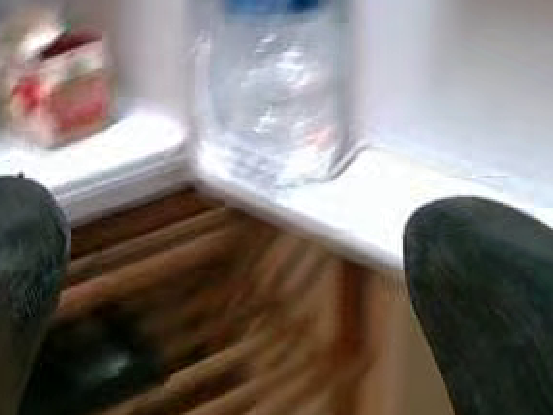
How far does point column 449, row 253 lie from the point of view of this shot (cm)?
9.4 cm
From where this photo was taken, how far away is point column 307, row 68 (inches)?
18.1 in
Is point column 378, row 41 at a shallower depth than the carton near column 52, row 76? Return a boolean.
true
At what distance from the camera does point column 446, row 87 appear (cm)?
44.6 cm
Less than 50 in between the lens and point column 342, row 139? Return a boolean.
true
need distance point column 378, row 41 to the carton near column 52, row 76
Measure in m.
0.258 m
